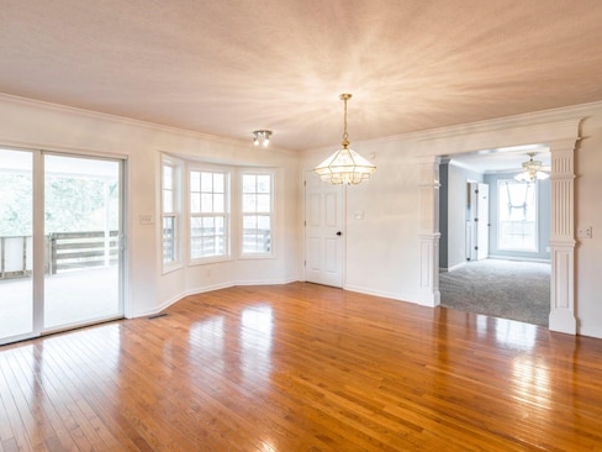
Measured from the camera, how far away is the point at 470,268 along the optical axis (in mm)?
8435

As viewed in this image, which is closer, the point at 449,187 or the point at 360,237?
the point at 360,237

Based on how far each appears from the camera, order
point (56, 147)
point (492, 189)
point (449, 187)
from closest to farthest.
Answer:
1. point (56, 147)
2. point (449, 187)
3. point (492, 189)

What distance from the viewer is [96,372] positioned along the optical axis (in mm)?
2775

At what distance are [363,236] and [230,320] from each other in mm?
2651

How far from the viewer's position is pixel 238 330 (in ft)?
12.7

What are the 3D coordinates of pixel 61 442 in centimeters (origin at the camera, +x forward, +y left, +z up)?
(191, 140, -126)

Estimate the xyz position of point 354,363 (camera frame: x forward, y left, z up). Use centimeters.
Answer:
(311, -47, -123)

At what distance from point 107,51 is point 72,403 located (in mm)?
2513

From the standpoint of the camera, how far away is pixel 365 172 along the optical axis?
345cm

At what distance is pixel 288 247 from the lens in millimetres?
6475

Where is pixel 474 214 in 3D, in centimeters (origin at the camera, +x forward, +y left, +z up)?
(975, -472, 33)

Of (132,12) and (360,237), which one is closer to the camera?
(132,12)

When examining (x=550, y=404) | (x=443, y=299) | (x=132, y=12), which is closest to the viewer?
(x=132, y=12)

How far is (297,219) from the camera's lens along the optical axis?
6.59 meters

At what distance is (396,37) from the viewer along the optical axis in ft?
7.57

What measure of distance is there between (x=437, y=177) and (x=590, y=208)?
5.70 ft

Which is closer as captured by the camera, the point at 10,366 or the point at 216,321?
the point at 10,366

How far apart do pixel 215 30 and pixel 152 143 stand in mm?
2674

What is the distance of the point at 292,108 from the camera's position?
3.78m

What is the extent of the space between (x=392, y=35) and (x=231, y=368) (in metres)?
2.83

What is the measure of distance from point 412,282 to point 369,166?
248cm

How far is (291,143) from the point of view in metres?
5.77
